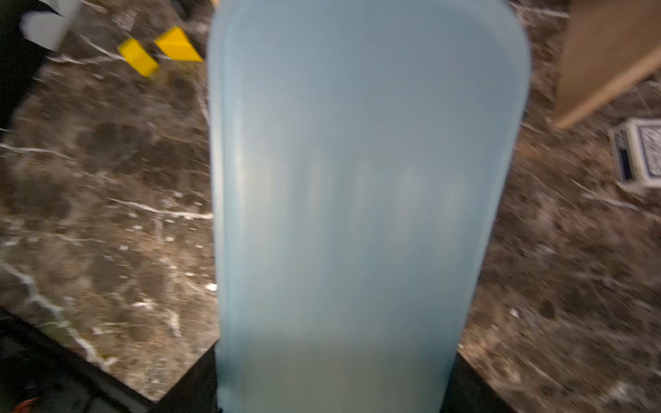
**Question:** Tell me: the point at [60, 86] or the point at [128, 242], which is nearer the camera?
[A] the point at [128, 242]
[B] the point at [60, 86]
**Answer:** A

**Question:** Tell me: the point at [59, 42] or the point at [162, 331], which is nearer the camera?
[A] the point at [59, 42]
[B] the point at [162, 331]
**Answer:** B

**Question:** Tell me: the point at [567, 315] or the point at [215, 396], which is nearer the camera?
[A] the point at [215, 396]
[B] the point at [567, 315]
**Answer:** A

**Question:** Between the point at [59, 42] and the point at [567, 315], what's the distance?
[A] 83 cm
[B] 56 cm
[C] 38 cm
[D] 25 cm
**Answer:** A

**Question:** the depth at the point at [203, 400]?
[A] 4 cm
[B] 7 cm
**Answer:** B

